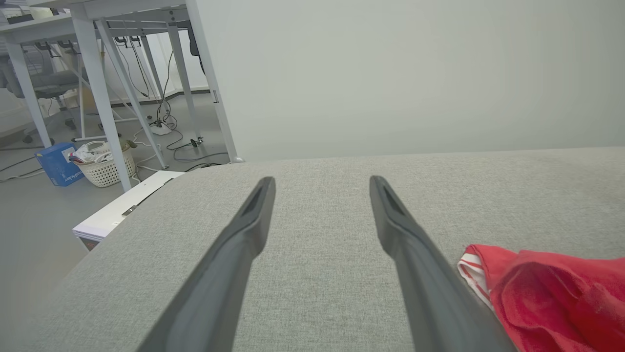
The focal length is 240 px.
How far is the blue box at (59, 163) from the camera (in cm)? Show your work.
True span ≈ 22.9 cm
Edge pixels: (52, 146), (69, 184)
Span in pixels = √((69 − 52)² + (184 − 146)²) = 42 px
Distance from the camera = focal length × true span / span in pixels = 240 × 22.9 / 42 = 130.9 cm
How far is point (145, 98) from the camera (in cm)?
241.4
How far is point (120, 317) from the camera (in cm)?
22.2
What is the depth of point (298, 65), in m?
0.603
